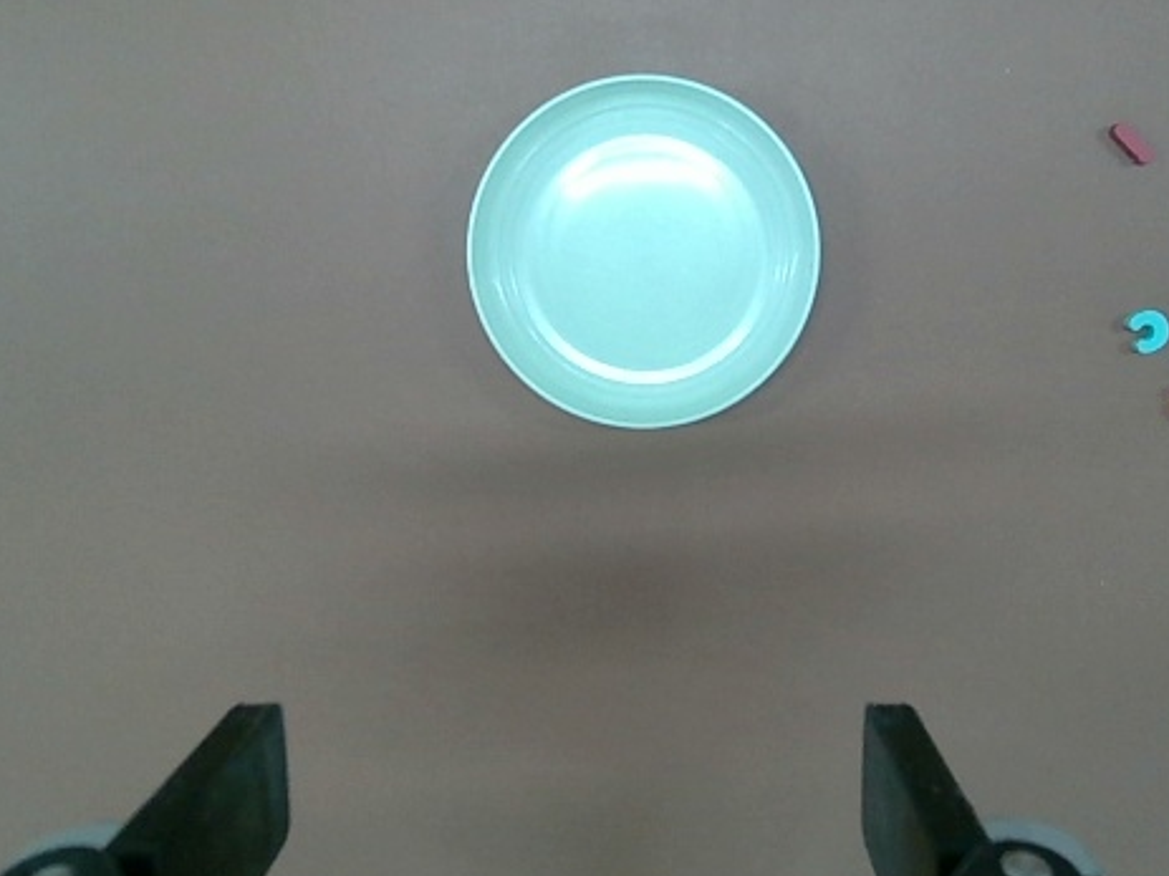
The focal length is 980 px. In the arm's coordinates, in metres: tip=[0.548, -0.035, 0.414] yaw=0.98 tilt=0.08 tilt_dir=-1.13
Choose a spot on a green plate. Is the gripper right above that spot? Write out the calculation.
Green plate: pixel (645, 243)
Going straight down, the gripper lands at: (651, 350)
Offset right in the picture ≈ -0.002 m
Offset up in the picture ≈ 0.061 m
Picture right, in the arm's axes = (cos(yaw), sin(yaw)) = (cos(0.98), sin(0.98)) = (0.557, 0.830)
Picture up, in the arm's axes = (-sin(yaw), cos(yaw)) = (-0.830, 0.557)
Move = offset right · picture right + offset up · picture up = -0.002 · (0.557, 0.830) + 0.061 · (-0.830, 0.557) = (-0.052, 0.032) m
New position = tip + move = (0.548, -0.035) + (-0.052, 0.032) = (0.496, -0.003) m
Distance to move = √((-0.052)² + 0.032²) = 0.061 m
Lined up (within 0.02 m)? 0.061 ≥ 0.02, so no
